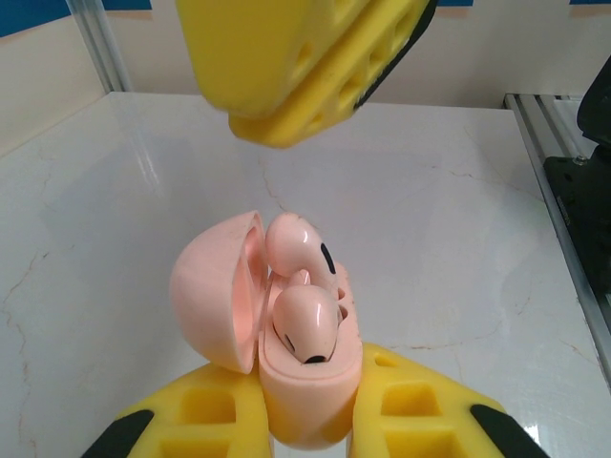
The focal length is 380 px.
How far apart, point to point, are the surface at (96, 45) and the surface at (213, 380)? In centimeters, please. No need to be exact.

82 cm.

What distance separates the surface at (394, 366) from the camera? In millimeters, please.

79 mm.

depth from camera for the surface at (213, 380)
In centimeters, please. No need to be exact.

8 cm.

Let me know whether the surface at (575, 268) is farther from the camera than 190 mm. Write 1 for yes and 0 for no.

1

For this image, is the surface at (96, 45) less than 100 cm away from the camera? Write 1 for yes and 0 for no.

1

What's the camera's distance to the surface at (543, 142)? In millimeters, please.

476 mm.

